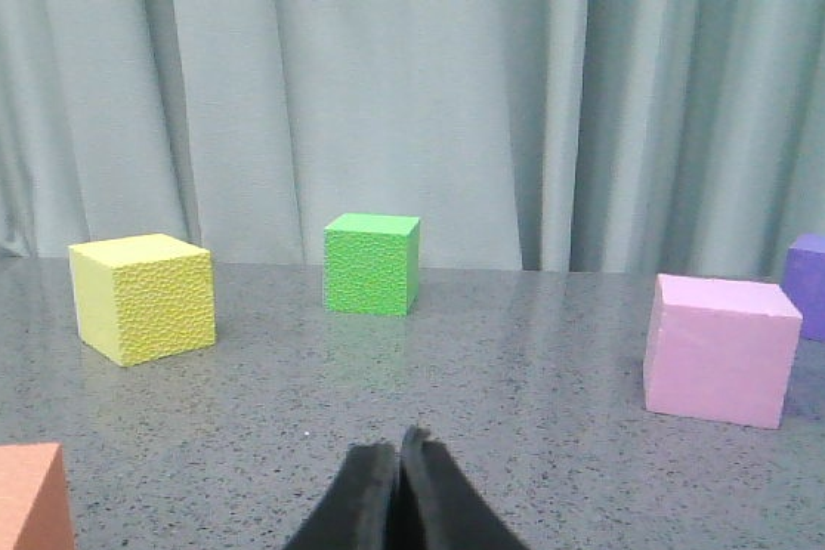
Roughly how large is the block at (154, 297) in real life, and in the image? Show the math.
Actual size: about 8.2 cm
Endpoints: (77, 307), (212, 290)
Size in the image = sqrt((212 - 77)^2 + (307 - 290)^2) = 136 px
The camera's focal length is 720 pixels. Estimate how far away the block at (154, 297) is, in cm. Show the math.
Distance = focal length * actual size / size in the image = 720 * 8.2 / 136 = 43.4 cm
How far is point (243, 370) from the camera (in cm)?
41.8
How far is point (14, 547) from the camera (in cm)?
16.6
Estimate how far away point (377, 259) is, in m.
0.504
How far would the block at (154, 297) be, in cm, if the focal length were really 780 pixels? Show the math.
Distance = focal length * actual size / size in the image = 780 * 8.2 / 136 = 47.0 cm
